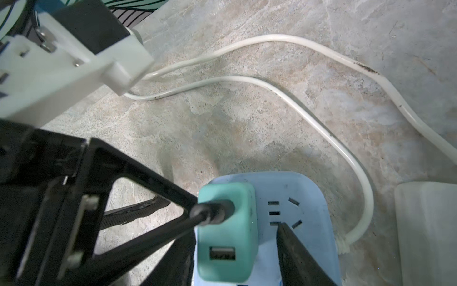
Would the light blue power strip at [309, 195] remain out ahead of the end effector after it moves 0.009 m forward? yes
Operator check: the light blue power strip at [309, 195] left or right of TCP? Right!
